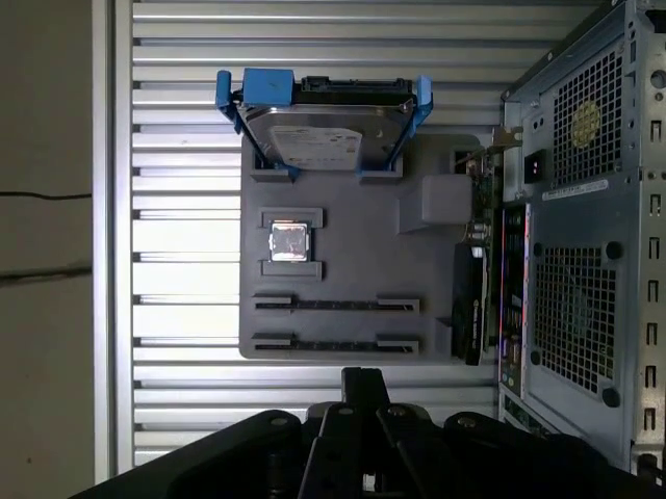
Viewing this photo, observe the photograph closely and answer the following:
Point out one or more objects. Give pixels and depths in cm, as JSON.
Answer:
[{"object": "grey parts holder", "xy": [343, 261], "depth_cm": 36.9}, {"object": "processor chip", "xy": [289, 239], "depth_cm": 35.8}, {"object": "hard drive", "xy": [324, 119], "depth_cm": 23.6}]

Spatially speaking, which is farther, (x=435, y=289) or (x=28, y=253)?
(x=28, y=253)

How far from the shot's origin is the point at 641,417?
0.686 feet

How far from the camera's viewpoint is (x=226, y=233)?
0.377 meters

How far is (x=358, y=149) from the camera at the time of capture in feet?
0.969

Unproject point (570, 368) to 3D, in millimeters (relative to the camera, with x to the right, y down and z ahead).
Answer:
(155, 75, 267)

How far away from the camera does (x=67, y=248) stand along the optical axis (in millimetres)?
1179

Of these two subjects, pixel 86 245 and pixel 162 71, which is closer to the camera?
pixel 162 71

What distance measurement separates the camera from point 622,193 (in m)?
0.220

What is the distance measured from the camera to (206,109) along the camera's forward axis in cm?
37.6

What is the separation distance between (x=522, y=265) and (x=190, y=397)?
1.032ft

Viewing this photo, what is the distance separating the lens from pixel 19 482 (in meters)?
1.206

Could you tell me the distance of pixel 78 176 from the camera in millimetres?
1181

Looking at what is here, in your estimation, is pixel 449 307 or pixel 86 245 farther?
pixel 86 245

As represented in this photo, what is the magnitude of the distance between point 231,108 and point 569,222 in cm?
22.4

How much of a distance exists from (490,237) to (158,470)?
0.265 m

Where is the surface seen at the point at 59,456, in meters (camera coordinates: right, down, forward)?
(-0.810, 0.599, 1.201)

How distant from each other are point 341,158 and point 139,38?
0.757 ft
